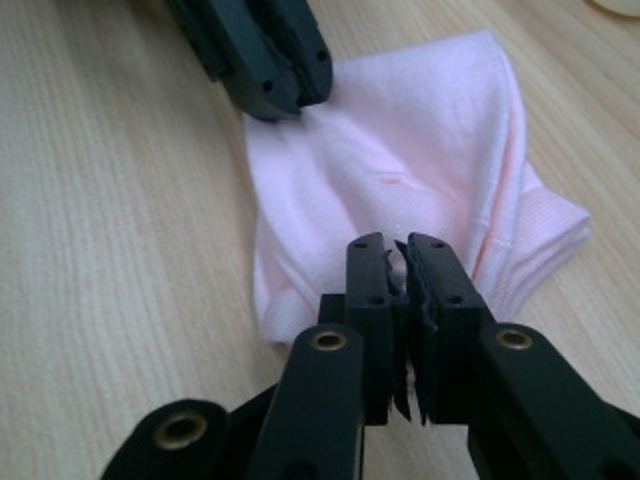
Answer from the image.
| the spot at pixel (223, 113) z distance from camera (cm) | 15 |
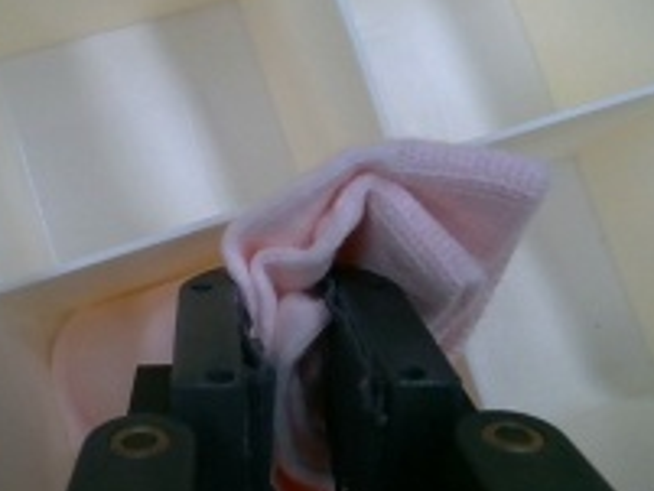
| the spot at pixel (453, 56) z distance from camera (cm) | 17 |
